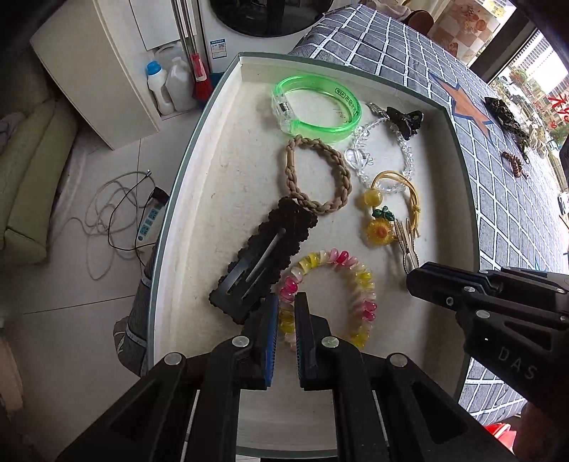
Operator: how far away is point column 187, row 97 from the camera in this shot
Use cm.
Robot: 71.7 centimeters
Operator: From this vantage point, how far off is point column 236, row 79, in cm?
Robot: 15.3 centimeters
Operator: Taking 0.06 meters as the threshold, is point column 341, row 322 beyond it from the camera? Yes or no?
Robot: yes
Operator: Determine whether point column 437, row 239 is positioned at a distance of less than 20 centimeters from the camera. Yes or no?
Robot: yes
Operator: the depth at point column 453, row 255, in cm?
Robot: 14.2 centimeters
